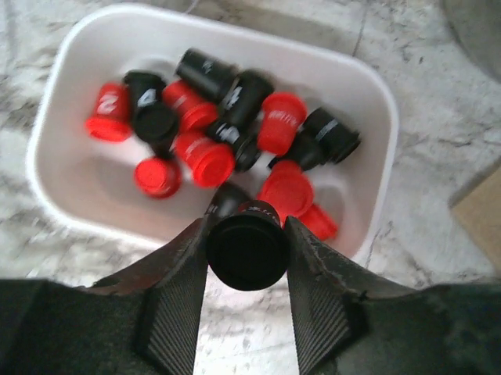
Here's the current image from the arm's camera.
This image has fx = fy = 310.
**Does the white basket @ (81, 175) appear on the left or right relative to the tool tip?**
left

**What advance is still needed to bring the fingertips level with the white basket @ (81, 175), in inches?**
approx. 3.5 in

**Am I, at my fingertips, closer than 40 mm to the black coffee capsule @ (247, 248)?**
yes

